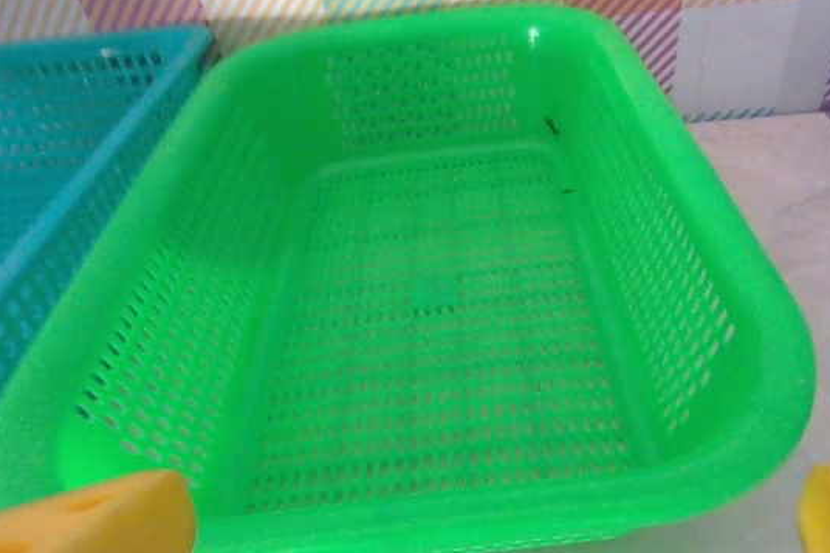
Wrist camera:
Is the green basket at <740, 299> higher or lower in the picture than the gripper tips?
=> higher
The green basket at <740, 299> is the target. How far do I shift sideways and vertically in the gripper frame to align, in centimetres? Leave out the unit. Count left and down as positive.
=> -8.7, 2.9
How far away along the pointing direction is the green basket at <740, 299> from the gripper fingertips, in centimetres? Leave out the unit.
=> 11.6
